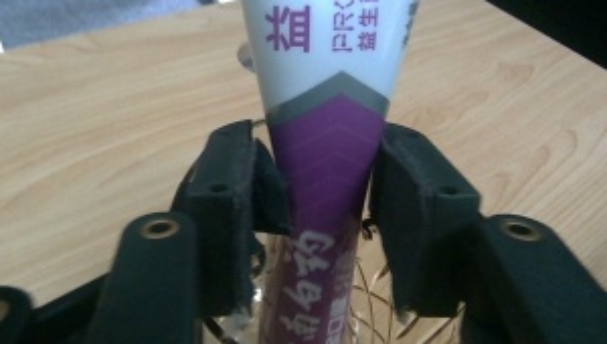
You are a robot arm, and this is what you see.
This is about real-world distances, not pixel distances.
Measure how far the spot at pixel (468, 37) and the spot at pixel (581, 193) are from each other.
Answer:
6.7 in
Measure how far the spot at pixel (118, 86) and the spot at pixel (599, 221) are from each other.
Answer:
11.9 in
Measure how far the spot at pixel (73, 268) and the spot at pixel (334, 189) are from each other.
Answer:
6.1 in
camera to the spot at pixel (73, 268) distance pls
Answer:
7.6 in
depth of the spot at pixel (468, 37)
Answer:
15.1 in
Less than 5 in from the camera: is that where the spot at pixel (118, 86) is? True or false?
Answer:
false
